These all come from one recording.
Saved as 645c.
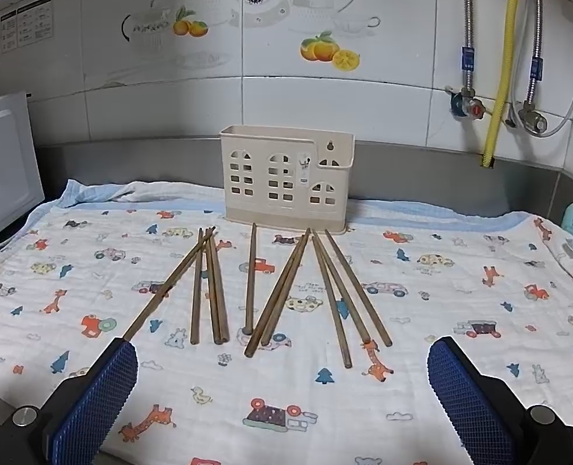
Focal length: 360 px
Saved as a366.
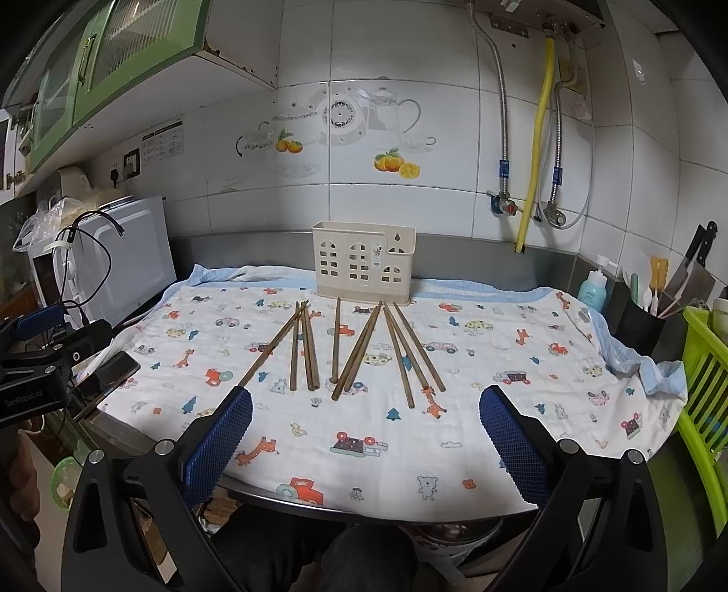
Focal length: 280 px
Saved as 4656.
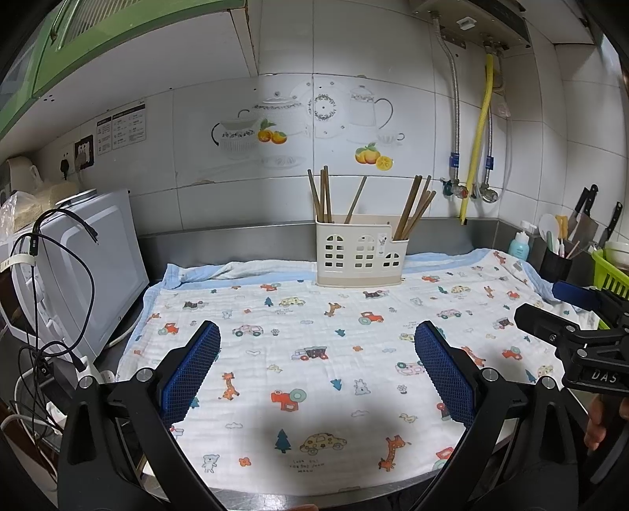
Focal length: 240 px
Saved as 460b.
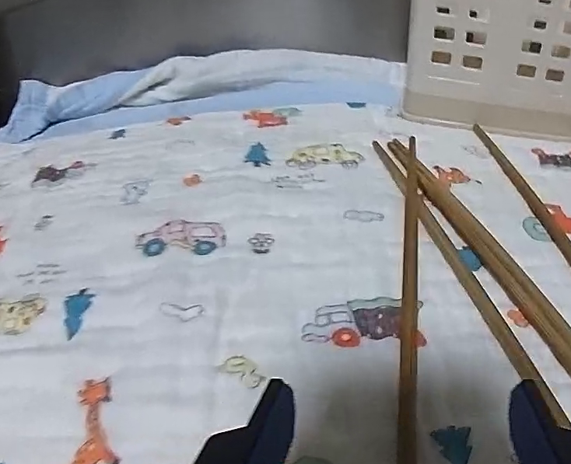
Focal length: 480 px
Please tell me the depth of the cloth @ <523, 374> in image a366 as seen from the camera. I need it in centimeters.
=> Approx. 36.0 cm
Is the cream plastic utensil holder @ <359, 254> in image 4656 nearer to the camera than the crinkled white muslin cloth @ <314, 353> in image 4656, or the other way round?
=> The crinkled white muslin cloth
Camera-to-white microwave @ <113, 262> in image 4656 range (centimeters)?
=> Approx. 34.8 cm
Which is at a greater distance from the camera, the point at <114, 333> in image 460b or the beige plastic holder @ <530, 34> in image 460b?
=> The beige plastic holder @ <530, 34> in image 460b
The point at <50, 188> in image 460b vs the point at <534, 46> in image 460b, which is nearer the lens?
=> The point at <534, 46> in image 460b
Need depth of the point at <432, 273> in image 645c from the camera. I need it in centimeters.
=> Approx. 44.7 cm
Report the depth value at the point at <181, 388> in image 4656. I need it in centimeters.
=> Approx. 6.5 cm
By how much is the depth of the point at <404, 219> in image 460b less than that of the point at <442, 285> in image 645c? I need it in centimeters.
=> 16.4 cm
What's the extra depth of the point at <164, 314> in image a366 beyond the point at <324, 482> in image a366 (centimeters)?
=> Approx. 27.0 cm
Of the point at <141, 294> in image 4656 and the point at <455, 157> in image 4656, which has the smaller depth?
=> The point at <141, 294> in image 4656
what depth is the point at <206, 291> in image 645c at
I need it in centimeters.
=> Approx. 41.2 cm
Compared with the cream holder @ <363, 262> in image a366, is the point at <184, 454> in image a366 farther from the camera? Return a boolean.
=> False
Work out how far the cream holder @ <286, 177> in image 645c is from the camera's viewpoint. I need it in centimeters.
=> Approx. 51.1 cm
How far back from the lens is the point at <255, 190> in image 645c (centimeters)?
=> Approx. 53.5 cm
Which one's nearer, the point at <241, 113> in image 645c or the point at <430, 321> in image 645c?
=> The point at <430, 321> in image 645c
